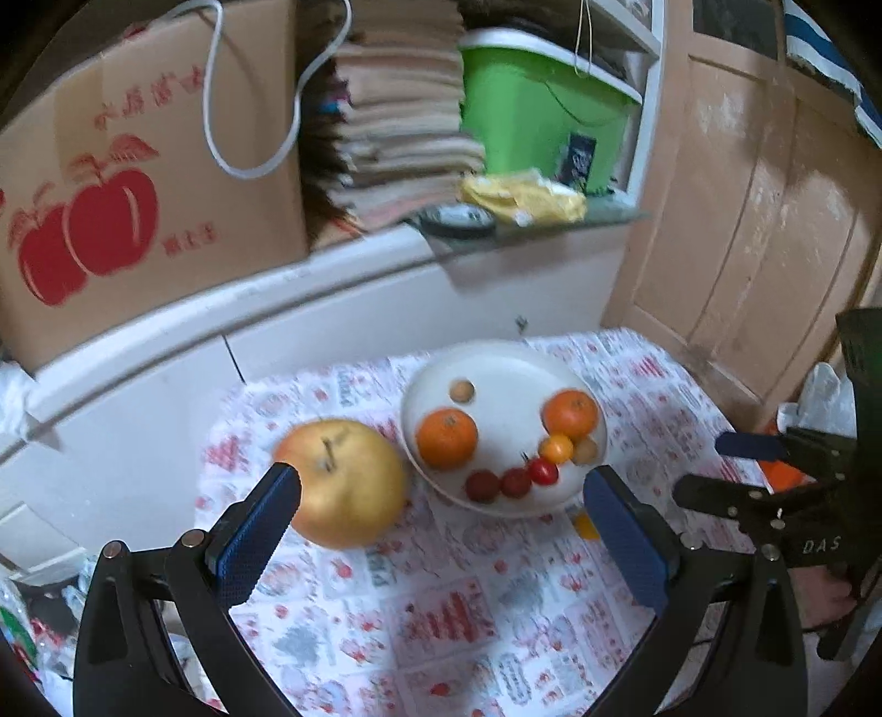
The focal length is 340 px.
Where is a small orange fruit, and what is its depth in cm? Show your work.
Location: (448, 432)
Edges: (415, 439), (477, 439)
Size in the image = 477 - 415 = 62 px
True size ~ 4.9 cm
Depth = focal length * true size / size in the image = 340 * 4.9 / 62 = 26.9 cm
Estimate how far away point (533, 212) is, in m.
0.367
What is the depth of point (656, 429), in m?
0.312
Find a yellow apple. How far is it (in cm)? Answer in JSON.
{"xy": [353, 476], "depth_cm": 18.7}
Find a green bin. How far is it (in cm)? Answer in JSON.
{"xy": [528, 98], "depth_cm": 35.6}
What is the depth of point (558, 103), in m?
0.383
